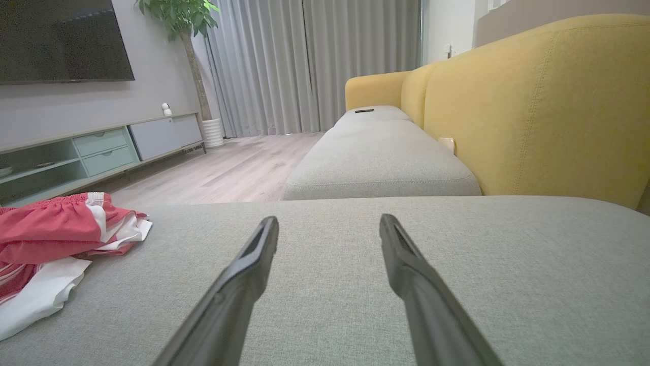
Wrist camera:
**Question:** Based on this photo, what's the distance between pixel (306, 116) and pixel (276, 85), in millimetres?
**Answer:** around 625 millimetres

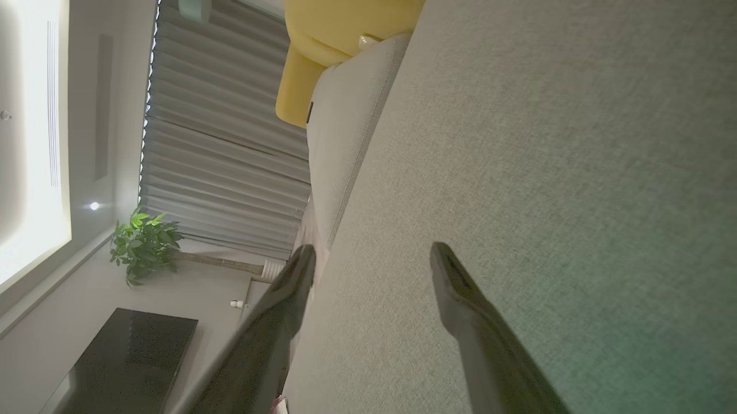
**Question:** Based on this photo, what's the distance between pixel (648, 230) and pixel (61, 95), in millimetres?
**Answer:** around 3692 millimetres

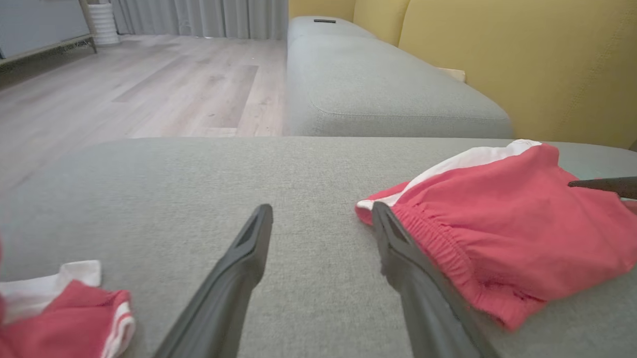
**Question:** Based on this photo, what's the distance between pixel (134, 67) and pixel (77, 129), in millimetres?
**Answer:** around 1116 millimetres

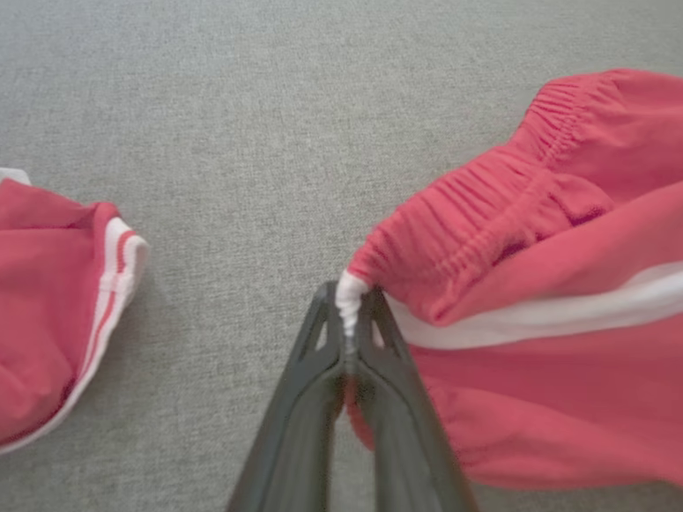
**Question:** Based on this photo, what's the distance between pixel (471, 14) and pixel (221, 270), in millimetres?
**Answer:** around 232 millimetres

